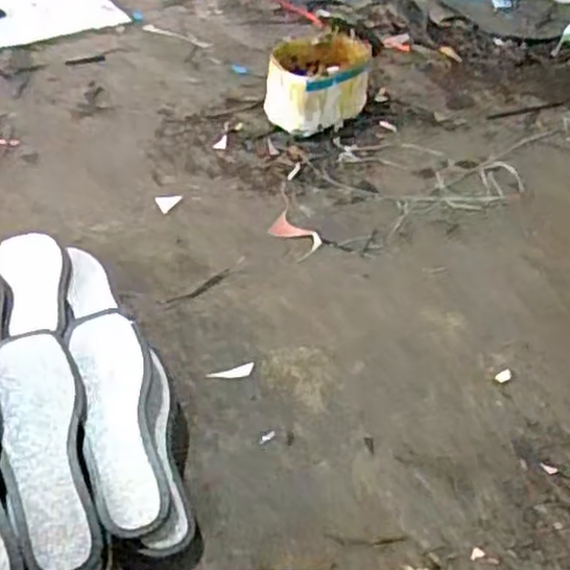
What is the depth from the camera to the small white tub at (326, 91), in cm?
133.5
